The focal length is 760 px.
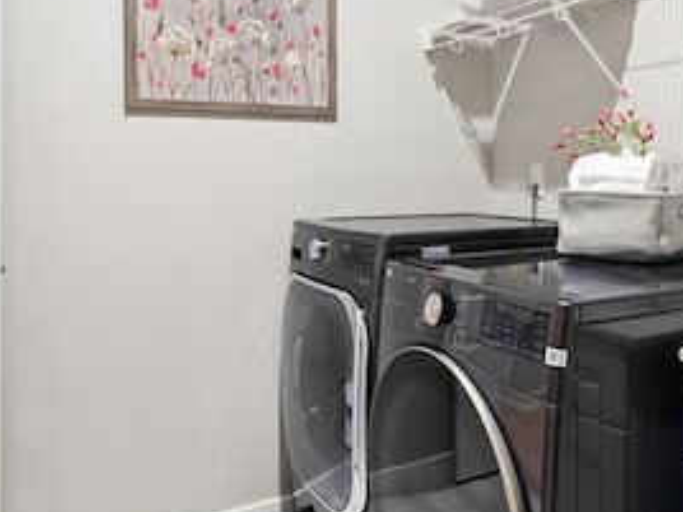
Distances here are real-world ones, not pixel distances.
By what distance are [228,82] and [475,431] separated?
153 centimetres

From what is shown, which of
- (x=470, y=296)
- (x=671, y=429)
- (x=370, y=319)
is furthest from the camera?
(x=370, y=319)

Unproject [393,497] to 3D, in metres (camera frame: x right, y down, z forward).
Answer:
(0.12, 0.51, 1.62)

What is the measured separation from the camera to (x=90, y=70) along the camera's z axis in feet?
7.66

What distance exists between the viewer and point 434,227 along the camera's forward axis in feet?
6.92

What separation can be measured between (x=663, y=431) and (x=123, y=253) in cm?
174

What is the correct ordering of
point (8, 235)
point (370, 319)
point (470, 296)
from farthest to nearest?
point (8, 235) > point (370, 319) > point (470, 296)

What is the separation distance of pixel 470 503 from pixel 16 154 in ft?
5.24

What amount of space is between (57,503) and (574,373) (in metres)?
1.79

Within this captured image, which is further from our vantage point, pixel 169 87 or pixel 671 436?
pixel 169 87

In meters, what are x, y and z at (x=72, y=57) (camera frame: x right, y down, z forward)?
(-0.72, -0.56, 2.31)

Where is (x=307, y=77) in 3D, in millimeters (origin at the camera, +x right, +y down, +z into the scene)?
(-96, -586, 2563)

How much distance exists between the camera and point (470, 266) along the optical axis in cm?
168

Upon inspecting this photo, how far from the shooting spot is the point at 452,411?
144 centimetres

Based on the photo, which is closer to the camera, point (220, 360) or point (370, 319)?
point (370, 319)

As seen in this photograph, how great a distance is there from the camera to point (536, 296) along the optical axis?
120 cm

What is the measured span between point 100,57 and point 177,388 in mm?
1000

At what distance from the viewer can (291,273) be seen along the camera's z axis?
2500 mm

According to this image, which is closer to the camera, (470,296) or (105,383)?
(470,296)

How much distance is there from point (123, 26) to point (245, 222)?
0.66 m

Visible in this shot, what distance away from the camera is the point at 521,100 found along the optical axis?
2.64 m

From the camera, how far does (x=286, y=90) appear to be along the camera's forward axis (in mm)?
2539

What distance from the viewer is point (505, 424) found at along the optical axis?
1226 millimetres
